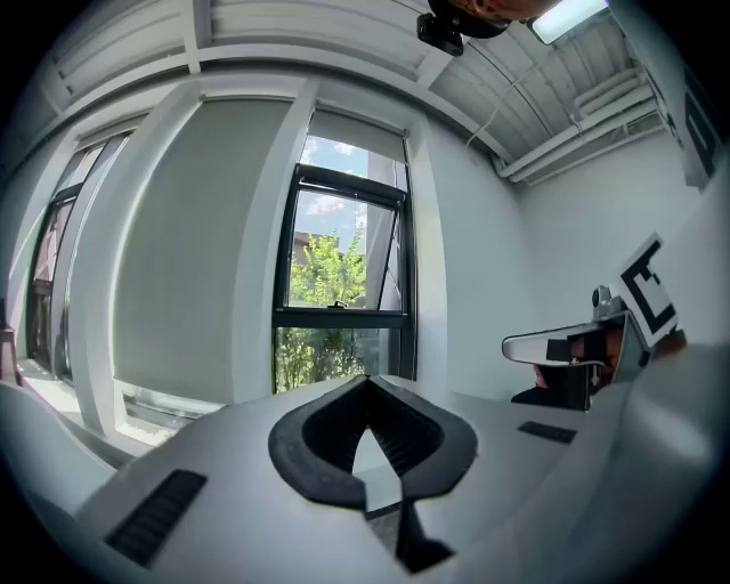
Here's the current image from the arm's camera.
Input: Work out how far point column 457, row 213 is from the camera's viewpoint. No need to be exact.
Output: 36 inches
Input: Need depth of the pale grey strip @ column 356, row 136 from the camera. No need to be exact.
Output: 38 inches
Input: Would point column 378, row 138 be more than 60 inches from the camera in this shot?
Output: No
